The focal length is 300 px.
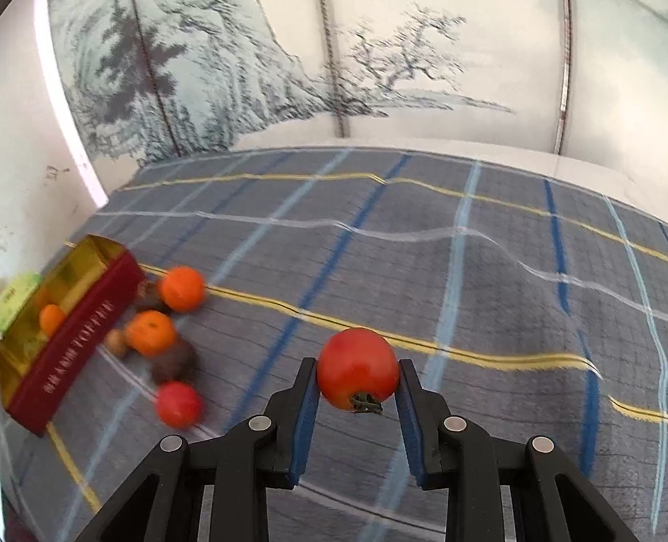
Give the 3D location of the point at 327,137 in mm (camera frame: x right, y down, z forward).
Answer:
(-20, -321, 669)

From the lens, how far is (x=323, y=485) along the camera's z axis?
0.129 m

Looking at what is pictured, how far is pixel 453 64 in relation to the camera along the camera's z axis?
46.1 centimetres

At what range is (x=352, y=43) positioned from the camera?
49.7 cm

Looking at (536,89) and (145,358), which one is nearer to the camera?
(145,358)

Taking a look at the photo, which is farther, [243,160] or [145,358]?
[243,160]

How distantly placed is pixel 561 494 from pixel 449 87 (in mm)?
655

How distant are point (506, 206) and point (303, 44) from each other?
1.813 feet

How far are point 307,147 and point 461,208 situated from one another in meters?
0.331

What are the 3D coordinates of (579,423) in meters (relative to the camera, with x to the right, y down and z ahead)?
(0.126, 0.078, 0.100)

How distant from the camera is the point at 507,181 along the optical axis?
0.334 metres

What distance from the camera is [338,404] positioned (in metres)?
0.103

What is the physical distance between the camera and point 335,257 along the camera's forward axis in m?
0.264

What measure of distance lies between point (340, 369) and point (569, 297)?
0.205 meters

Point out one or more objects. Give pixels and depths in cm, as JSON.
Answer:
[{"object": "plaid cloth", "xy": [500, 275], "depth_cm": 19.3}, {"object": "red tomato", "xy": [356, 369], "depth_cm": 10.0}]

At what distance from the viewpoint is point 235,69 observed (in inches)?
22.61

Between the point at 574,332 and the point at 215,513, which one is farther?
the point at 574,332

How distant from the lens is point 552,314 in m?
0.151
